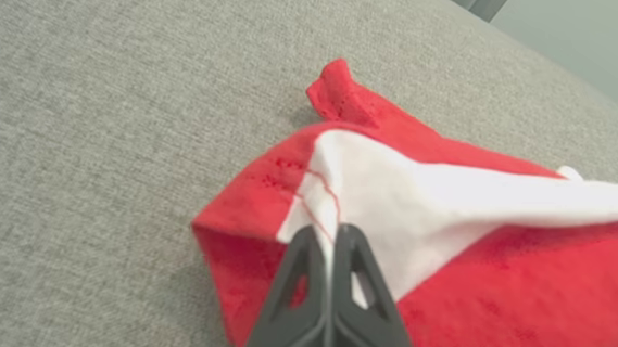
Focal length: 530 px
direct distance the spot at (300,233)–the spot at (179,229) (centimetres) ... 5.7
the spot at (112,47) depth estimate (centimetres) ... 17.4
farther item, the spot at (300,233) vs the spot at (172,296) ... spot at (172,296)
